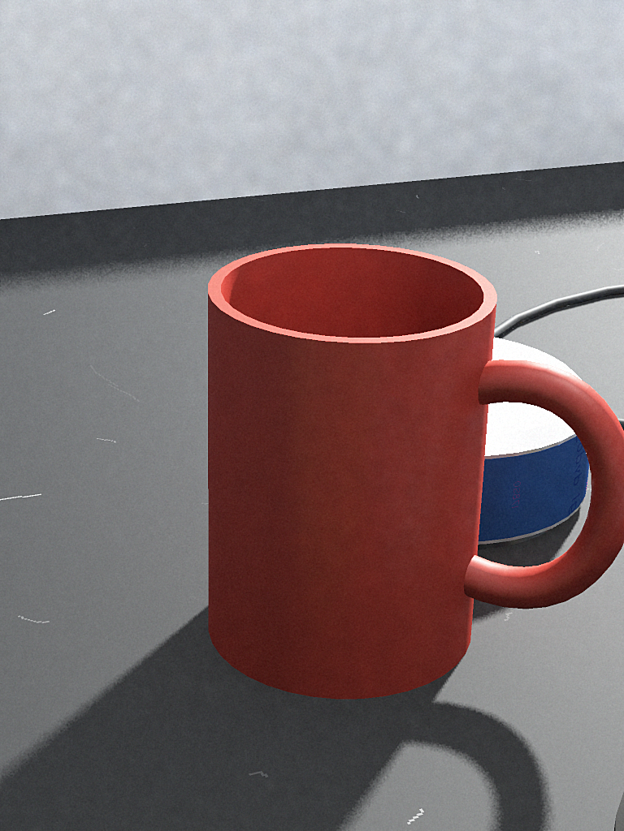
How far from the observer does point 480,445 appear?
0.38 m

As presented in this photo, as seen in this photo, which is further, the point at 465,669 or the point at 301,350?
the point at 465,669

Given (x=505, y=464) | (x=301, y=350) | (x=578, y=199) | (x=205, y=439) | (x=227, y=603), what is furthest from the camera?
(x=578, y=199)

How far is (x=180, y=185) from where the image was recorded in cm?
73.8

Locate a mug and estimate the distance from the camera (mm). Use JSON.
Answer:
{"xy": [371, 467], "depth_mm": 358}

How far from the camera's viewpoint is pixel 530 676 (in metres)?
0.39

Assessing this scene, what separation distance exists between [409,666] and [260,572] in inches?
1.68

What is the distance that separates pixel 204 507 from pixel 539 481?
97mm

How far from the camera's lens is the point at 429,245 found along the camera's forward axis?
694 millimetres

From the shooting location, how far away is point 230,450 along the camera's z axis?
1.218 feet

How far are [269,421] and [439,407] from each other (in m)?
0.04

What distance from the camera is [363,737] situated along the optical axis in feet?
1.21

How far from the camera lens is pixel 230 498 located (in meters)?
0.38

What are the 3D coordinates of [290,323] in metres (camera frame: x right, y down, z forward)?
(-0.005, -0.023, 0.408)

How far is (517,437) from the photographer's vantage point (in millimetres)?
438

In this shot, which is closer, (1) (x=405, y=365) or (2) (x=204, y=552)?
(1) (x=405, y=365)

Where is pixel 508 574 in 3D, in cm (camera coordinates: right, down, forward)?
(4.7, 3.8, 38.6)

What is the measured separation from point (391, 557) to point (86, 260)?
33.1cm
